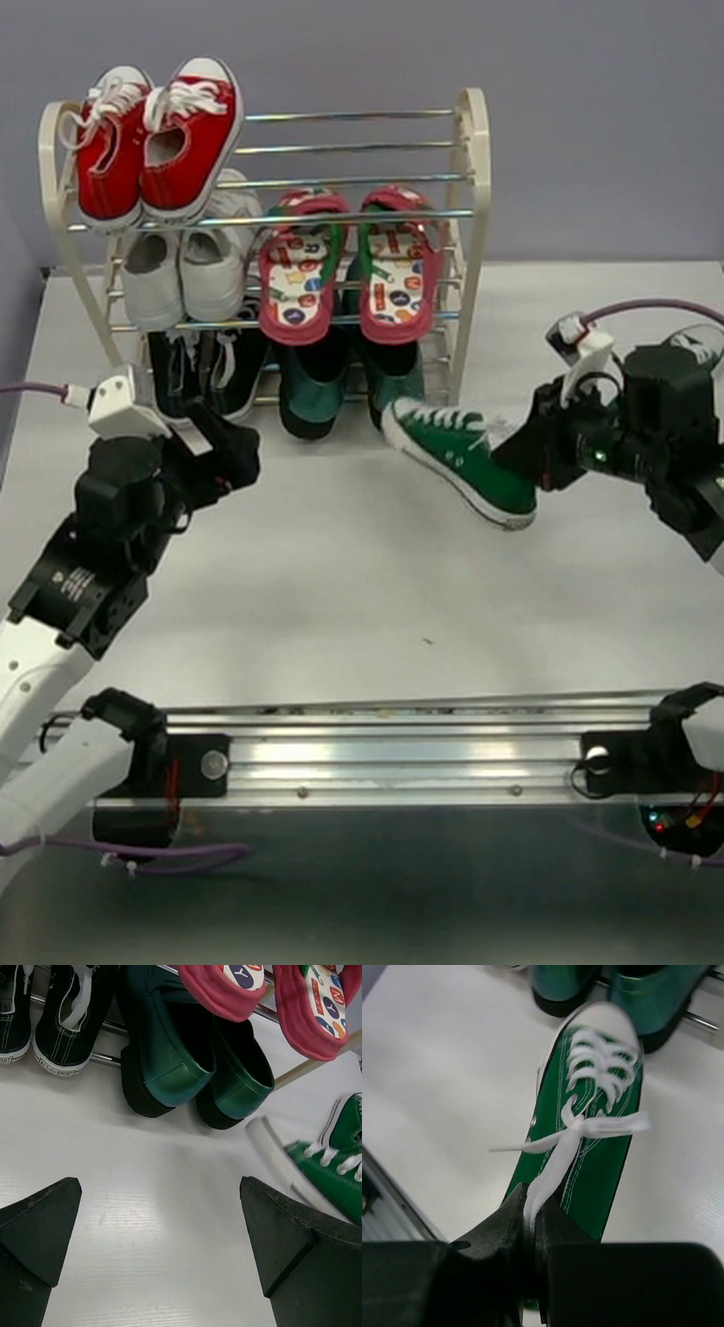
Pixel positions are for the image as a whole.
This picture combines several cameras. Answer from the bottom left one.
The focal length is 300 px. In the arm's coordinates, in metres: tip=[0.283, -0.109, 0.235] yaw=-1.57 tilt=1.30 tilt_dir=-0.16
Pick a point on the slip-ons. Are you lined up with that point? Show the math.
Slip-ons: at (188, 1059)
Going straight down, the gripper lands at: (68, 1227)
Gap right in the image: about 0.076 m
Gap up in the image: about 0.162 m
Image right, in the arm's axes = (cos(yaw), sin(yaw)) = (cos(-1.57), sin(-1.57)) = (0.001, -1.000)
Image up, in the arm's axes = (-sin(yaw), cos(yaw)) = (1.000, 0.001)
Move = gap right * image right + gap up * image up = 0.076 * (0.001, -1.000) + 0.162 * (1.000, 0.001) = (0.162, -0.076) m
Goal = tip + move = (0.283, -0.109) + (0.162, -0.076) = (0.445, -0.185) m
Distance to move = sqrt(0.162^2 + (-0.076)^2) = 0.179 m
Lined up (within 0.02 m)? 0.179 >= 0.02, so no
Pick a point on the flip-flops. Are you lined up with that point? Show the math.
Flip-flops: at (320, 1010)
Going straight down, the gripper lands at: (68, 1227)
Gap right in the image: about 0.169 m
Gap up in the image: about 0.190 m
Image right, in the arm's axes = (cos(yaw), sin(yaw)) = (cos(-1.57), sin(-1.57)) = (0.001, -1.000)
Image up, in the arm's axes = (-sin(yaw), cos(yaw)) = (1.000, 0.001)
Move = gap right * image right + gap up * image up = 0.169 * (0.001, -1.000) + 0.190 * (1.000, 0.001) = (0.190, -0.169) m
Goal = tip + move = (0.283, -0.109) + (0.190, -0.169) = (0.473, -0.278) m
Distance to move = sqrt(0.190^2 + (-0.169)^2) = 0.254 m
Lined up (within 0.02 m)? 0.254 >= 0.02, so no
